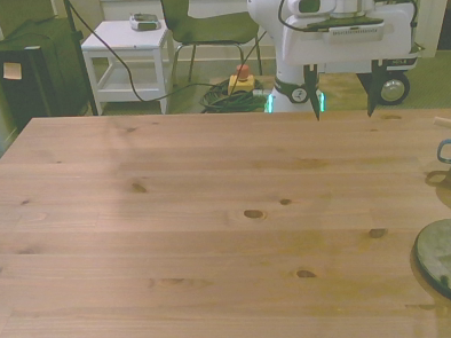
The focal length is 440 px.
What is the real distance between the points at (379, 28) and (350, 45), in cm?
4.8
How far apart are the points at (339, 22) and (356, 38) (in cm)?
4.1
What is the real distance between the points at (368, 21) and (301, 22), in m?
0.101
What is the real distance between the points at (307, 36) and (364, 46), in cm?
9.0
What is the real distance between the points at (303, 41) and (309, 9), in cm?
5.3
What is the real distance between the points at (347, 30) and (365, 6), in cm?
4.8
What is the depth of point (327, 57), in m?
0.699
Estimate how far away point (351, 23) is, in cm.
67.4
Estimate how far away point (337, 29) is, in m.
0.681
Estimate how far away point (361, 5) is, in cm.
64.0
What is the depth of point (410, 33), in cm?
67.7
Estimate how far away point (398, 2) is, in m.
0.672
